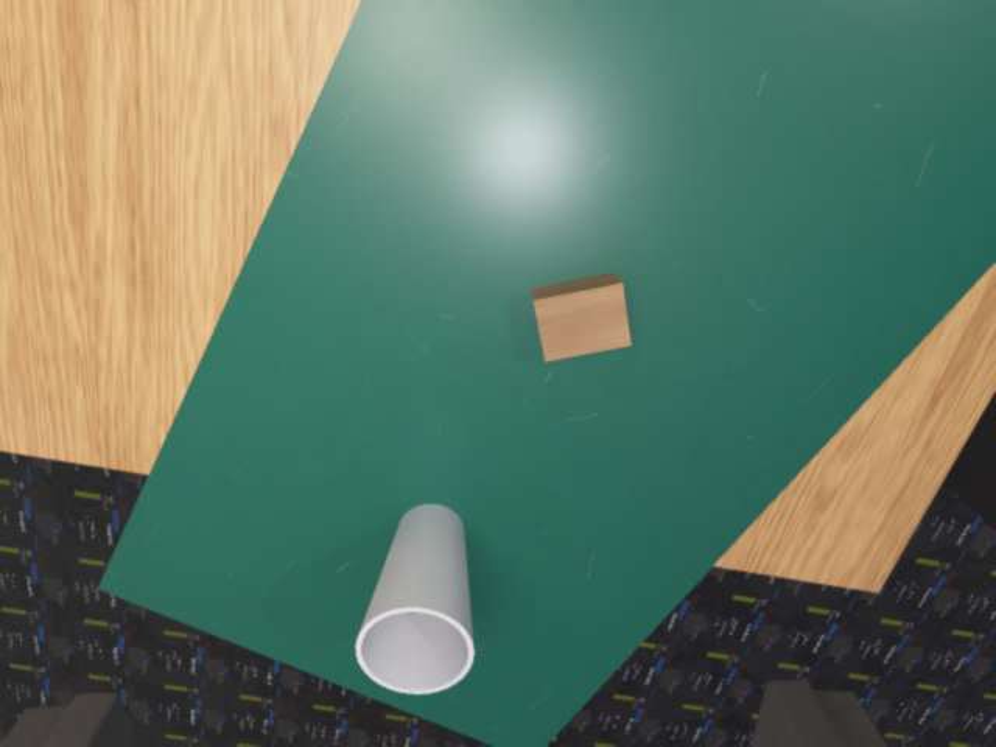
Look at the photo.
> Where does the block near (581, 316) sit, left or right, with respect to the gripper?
right
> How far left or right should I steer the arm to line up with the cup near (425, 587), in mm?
left by 27 mm
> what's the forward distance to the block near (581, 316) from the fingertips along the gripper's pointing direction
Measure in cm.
30.5 cm
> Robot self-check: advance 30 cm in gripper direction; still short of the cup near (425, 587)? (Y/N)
N
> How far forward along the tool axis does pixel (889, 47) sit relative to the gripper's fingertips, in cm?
32.1 cm
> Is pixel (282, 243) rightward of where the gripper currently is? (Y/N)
N
